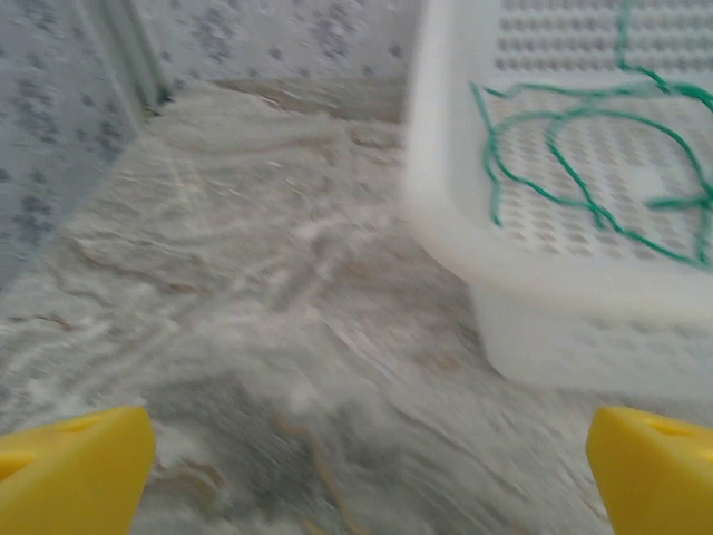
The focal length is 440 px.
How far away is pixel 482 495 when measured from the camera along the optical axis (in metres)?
0.16

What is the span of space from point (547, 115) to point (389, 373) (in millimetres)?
239

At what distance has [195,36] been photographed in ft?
1.36

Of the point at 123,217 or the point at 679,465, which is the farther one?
the point at 123,217

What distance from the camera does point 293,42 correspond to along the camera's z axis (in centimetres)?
41.0

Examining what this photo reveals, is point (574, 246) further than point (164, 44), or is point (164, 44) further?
point (164, 44)

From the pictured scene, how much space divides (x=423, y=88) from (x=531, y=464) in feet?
0.47

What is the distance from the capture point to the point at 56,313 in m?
0.23

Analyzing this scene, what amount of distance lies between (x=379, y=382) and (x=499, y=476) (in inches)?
2.32

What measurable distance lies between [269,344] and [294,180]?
5.21 inches

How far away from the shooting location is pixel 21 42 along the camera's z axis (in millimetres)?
322

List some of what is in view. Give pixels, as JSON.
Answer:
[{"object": "green cables", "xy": [579, 167]}]

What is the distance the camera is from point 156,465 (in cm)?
17.0

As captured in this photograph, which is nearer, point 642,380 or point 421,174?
point 421,174

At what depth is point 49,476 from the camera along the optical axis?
66 mm

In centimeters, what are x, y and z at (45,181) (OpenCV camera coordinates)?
(-25.3, -7.0, 34.5)

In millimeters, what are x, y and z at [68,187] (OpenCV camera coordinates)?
(-250, -68, 368)

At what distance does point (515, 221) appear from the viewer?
242 mm
